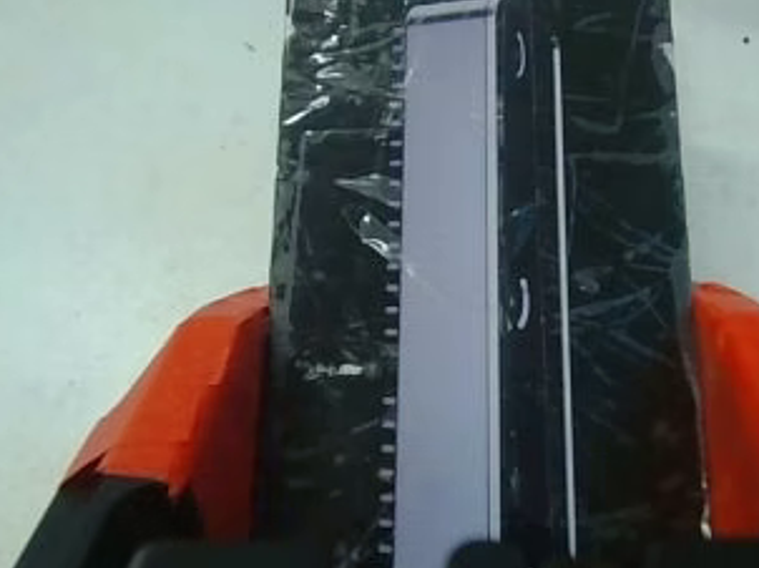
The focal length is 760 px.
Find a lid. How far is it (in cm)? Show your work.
Location: (483, 247)
Edge pixels: (276, 257), (685, 267)
Apparent size = sqrt((685 - 276)^2 + (267 - 257)^2) = 409 px
Actual size ≈ 6.1 cm
Depth = focal length * actual size / apparent size = 760 * 6.1 / 409 = 11.3 cm
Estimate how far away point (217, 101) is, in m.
0.191
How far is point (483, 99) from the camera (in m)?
0.119
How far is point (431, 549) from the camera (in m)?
0.100
